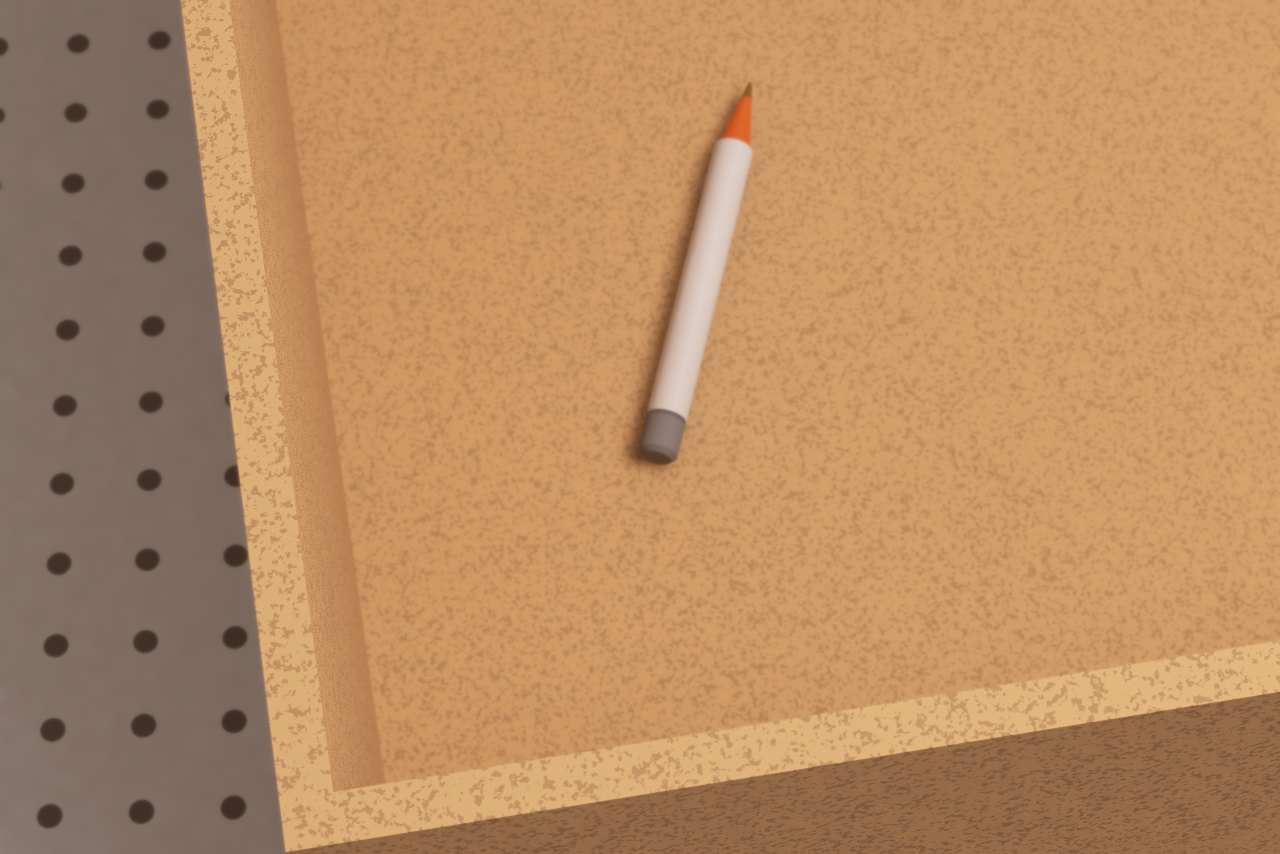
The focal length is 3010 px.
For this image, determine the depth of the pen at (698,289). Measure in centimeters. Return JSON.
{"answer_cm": 60.6}

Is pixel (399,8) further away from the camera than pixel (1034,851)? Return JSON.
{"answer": true}

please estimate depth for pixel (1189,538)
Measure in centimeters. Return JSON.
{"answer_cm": 59.1}

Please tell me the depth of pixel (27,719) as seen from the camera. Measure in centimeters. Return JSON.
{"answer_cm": 57.7}

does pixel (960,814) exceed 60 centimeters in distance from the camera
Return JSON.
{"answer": false}

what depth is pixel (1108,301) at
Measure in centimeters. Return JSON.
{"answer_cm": 61.4}

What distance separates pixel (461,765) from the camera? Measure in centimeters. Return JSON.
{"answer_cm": 57.0}

